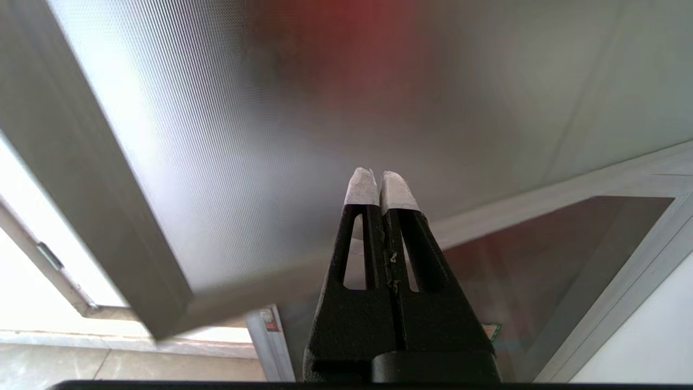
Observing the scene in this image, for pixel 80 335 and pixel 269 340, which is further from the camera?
pixel 80 335

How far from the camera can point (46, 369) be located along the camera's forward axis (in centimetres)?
112.2

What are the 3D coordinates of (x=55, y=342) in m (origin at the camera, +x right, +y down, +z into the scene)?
(-0.966, 0.483, 1.156)

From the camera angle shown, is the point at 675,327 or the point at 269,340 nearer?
the point at 675,327

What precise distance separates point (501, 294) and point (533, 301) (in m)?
0.059

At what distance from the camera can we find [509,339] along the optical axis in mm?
650

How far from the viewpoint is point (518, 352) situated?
0.683 m

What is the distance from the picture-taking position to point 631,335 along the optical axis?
54.6 cm

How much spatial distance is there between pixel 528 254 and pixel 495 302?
0.401ft

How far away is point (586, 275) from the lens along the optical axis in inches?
20.47

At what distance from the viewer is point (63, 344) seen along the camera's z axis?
1.162m

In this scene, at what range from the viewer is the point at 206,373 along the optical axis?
111.5cm

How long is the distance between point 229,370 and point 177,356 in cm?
18.8

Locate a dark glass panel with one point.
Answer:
(541,260)

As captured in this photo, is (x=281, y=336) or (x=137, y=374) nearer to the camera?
(x=281, y=336)

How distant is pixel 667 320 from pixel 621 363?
0.135 m

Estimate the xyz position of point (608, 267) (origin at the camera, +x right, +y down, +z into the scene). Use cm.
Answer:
(38.1, 10.2, 50.5)

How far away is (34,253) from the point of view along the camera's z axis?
0.906 metres
